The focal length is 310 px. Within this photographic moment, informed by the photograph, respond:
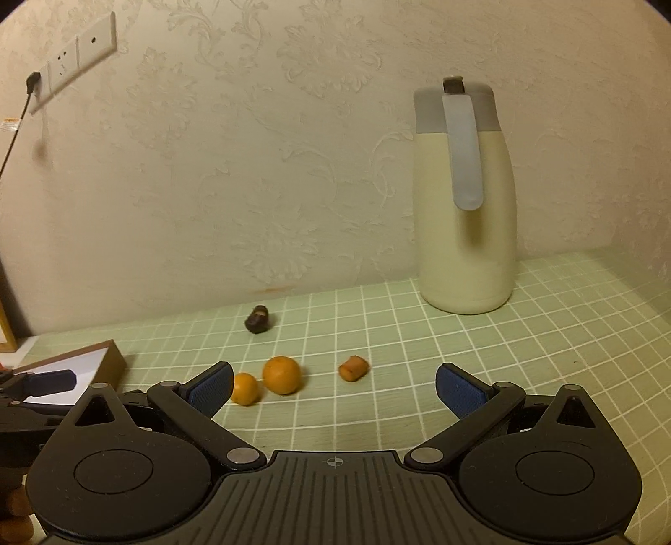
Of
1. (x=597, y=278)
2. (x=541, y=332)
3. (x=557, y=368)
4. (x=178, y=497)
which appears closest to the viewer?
(x=178, y=497)

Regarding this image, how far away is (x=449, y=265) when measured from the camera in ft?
1.123

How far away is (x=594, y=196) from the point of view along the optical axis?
1.350 feet

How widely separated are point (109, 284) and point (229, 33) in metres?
0.493

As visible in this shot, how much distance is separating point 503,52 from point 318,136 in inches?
12.54

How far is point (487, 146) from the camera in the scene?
0.272 meters

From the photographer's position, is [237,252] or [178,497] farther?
[237,252]

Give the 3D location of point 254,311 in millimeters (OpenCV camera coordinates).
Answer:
(-111, 29, 417)

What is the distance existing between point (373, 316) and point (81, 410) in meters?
0.362

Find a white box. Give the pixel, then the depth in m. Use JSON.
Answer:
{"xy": [90, 363], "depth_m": 0.373}

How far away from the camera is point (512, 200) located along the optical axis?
1.005ft

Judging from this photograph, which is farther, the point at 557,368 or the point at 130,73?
the point at 130,73

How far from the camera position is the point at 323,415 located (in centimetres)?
27.7

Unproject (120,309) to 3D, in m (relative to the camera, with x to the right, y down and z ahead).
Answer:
(-0.435, 0.040, 0.526)

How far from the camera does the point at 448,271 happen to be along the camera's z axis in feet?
1.143

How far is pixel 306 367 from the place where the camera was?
0.341 m

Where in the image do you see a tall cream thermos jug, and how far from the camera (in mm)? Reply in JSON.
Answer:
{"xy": [464, 201], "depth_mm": 258}

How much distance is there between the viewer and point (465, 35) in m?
0.312

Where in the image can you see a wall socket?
[71,61]

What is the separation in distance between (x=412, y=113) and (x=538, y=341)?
0.335m

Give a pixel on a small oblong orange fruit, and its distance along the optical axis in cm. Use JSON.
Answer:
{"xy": [353, 368], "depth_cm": 30.3}

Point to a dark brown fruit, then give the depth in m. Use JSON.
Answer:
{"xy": [257, 319], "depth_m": 0.406}
